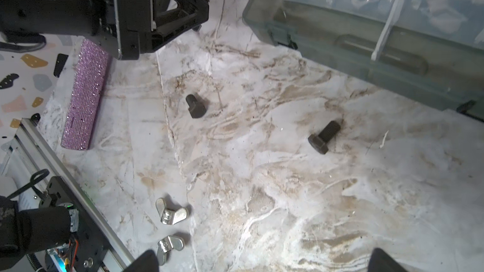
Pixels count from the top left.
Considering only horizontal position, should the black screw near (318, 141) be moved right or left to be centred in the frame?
left
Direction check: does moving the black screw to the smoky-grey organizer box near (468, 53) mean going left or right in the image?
right
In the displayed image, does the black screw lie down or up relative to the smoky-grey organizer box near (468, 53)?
down
